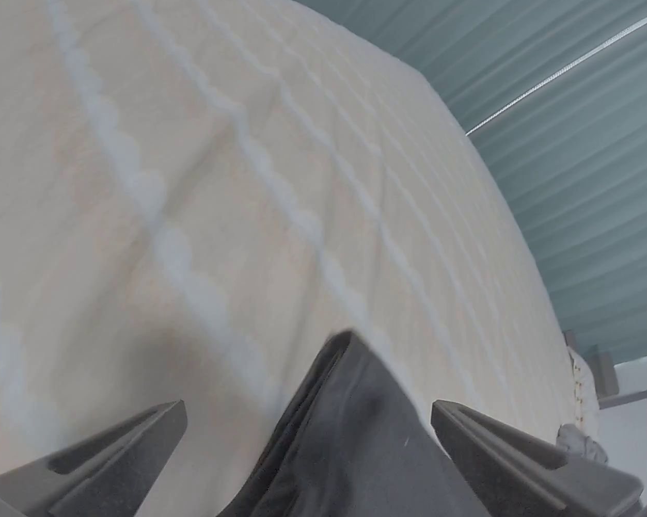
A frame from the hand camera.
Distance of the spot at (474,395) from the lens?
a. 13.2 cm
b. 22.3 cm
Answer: b.
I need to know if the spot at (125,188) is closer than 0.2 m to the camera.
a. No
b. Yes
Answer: b.
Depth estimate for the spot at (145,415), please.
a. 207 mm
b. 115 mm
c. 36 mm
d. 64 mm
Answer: d.
